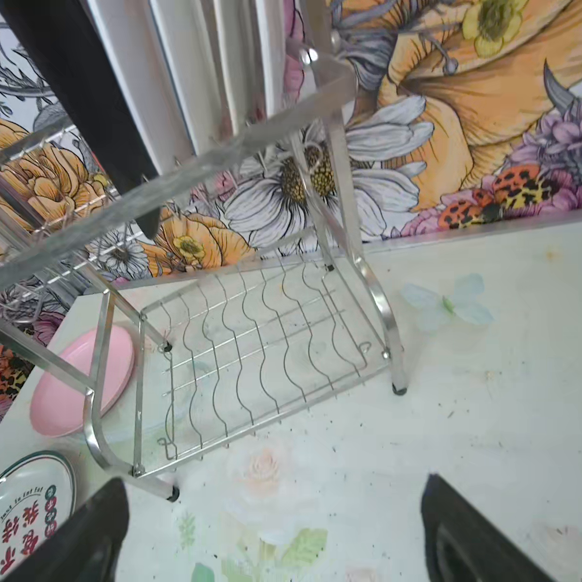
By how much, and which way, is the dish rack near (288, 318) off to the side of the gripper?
Should be 2.8cm to the right.

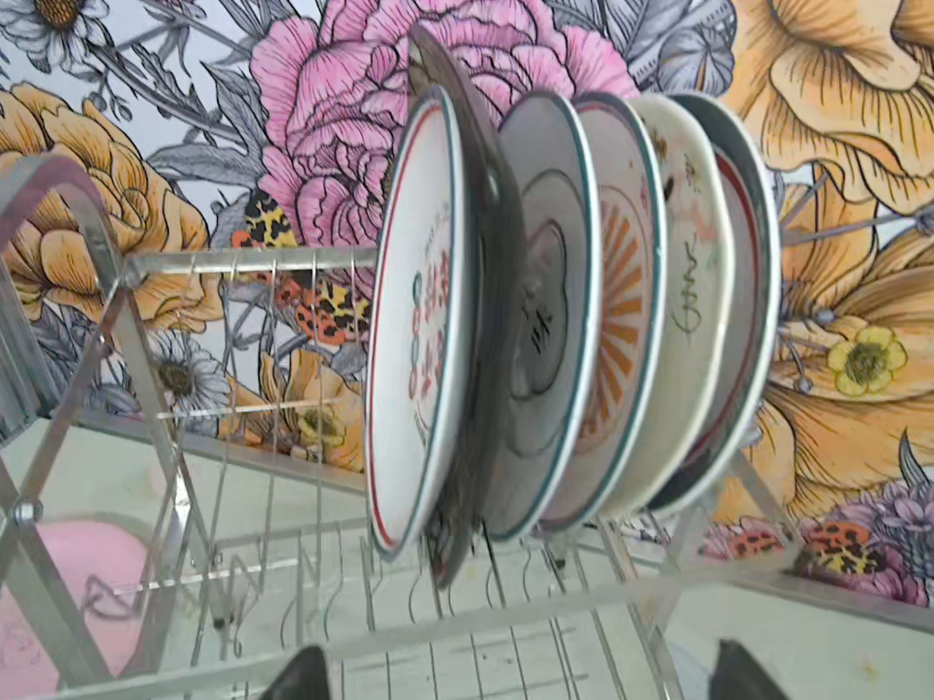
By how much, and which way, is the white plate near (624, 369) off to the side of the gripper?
Should be 4.2cm to the right.

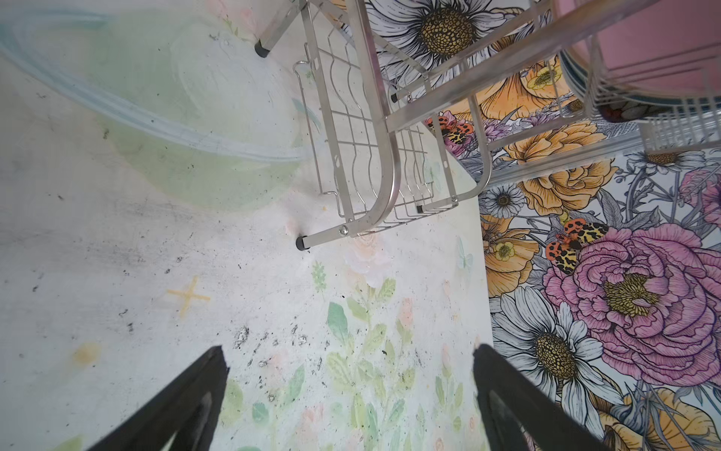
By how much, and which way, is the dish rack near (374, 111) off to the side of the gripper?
Should be 2.1cm to the right.

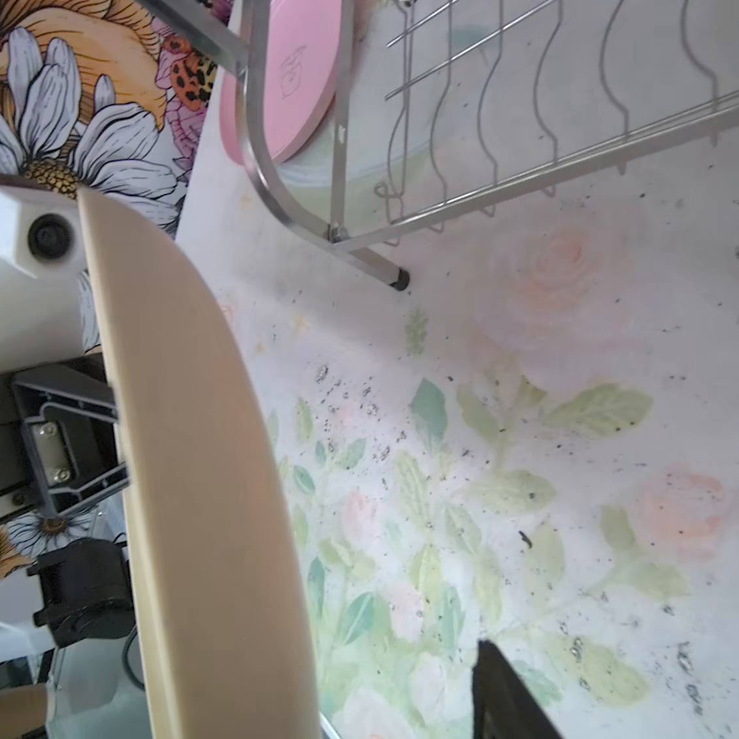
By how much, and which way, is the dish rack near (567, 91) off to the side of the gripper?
Should be 13.0cm to the right.

